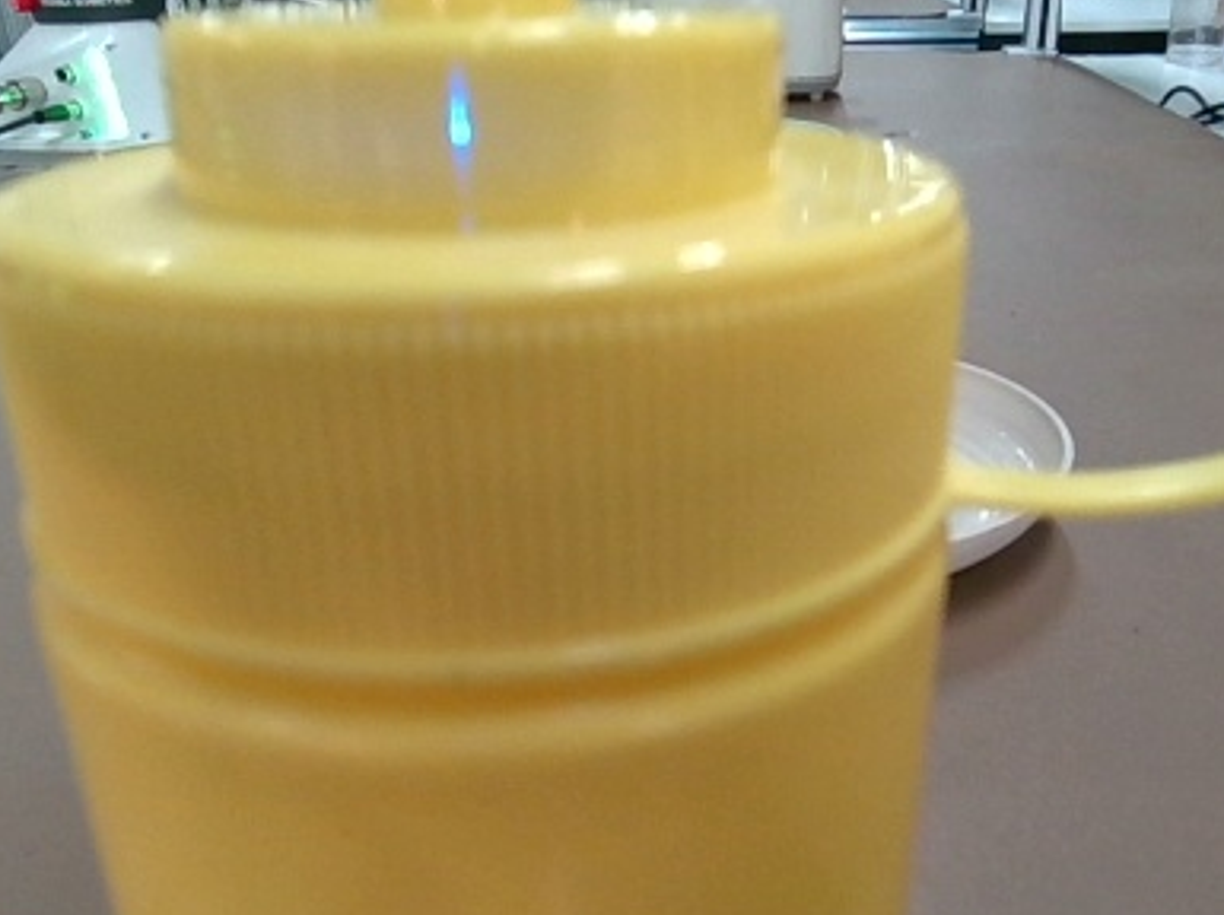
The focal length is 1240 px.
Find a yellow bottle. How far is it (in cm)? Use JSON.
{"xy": [481, 405], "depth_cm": 5.8}
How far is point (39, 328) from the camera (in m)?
0.060
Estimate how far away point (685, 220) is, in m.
0.064
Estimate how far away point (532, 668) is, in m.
0.064
